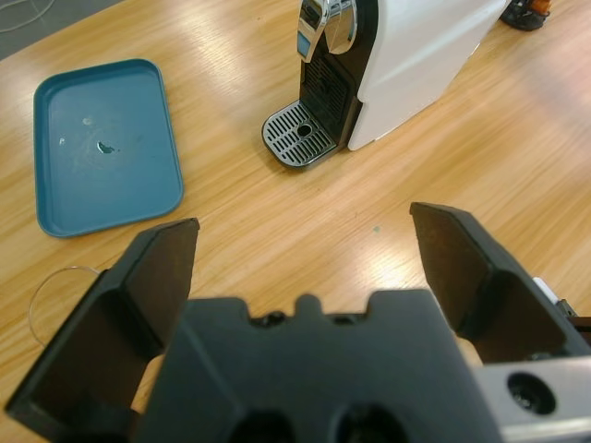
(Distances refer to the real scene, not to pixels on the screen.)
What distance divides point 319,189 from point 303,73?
13.6cm

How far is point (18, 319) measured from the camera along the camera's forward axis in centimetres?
30.0

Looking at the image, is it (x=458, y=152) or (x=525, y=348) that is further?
(x=458, y=152)

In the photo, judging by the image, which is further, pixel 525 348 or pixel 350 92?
pixel 350 92

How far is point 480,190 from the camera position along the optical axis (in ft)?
1.25

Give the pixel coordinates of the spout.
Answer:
[324,24]

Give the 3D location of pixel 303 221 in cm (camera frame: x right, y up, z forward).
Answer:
(0.2, 2.3, 35.3)

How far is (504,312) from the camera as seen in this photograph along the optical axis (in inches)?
2.88

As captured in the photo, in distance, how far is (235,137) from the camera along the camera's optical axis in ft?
1.23

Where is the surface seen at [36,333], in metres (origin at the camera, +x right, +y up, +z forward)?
(-0.297, -0.105, 0.299)

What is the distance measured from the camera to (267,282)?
1.089ft

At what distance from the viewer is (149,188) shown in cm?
34.7

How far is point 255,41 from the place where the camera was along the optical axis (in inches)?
16.34

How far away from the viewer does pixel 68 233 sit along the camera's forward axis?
0.32 m

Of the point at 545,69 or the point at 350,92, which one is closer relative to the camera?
the point at 350,92

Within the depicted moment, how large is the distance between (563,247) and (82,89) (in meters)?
0.70

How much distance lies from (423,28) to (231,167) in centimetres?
25.2

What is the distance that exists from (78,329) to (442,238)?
10.8cm
